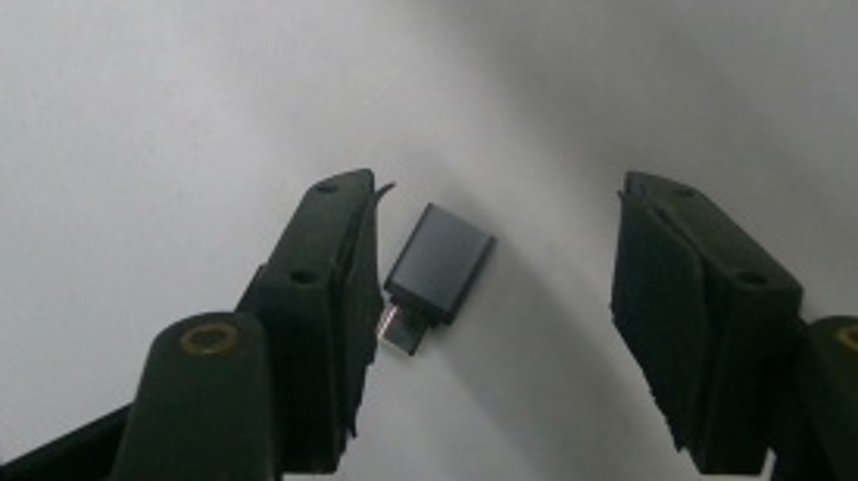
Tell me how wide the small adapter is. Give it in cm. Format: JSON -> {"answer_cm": 1.4}
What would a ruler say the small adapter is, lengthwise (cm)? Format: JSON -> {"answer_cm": 2.7}
